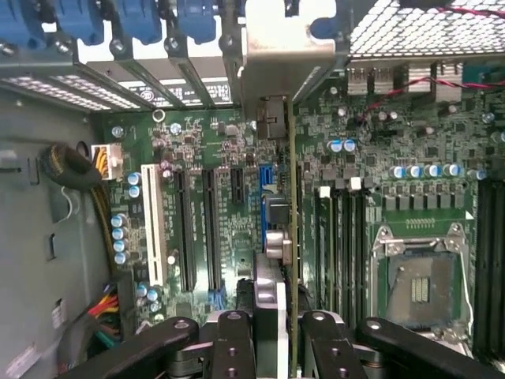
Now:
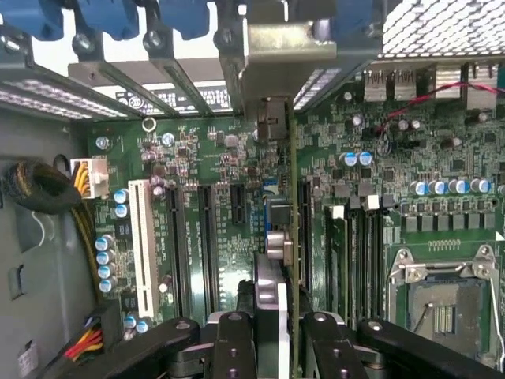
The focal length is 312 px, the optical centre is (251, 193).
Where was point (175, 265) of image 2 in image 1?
[182, 240]
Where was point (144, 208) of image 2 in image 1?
[154, 189]
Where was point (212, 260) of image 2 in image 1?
[214, 236]
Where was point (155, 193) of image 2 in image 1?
[164, 175]
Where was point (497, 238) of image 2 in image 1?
[467, 217]
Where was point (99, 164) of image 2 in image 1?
[115, 150]
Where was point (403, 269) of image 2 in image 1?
[384, 244]
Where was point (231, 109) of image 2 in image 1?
[231, 102]
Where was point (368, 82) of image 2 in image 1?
[351, 78]
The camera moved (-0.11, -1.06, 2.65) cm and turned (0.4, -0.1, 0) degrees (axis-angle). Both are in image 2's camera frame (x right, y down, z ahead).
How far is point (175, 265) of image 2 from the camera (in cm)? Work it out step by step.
In image 1: (182, 240)
Lens distortion: small
With the camera's turn undone = (182, 240) rotated by (-0.4, 0.1, 0) degrees = (182, 242)
Shift in y = 242 - 265 = -23 px
Pixels from centre = 242 - 193 = 49 px
Depth = (focal length * move down - pixels from centre * move ahead) / shift = (312 * (-1.06) - 49 * 2.65) / (-23) = (-330.72 - 129.85) / (-23) = -460.57 / (-23) = 20.0 cm
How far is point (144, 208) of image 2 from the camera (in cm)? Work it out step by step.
In image 1: (154, 189)
Lens distortion: small
With the camera's turn undone = (154, 189) rotated by (-0.4, 0.1, 0) degrees = (155, 191)
Shift in y = 191 - 208 = -17 px
Pixels from centre = 191 - 193 = -2 px
Depth = (focal length * move down - pixels from centre * move ahead) / shift = (312 * (-1.06) - (-2) * 2.65) / (-17) = (-330.72 - (-5.3)) / (-17) = -325.42 / (-17) = 19.1 cm
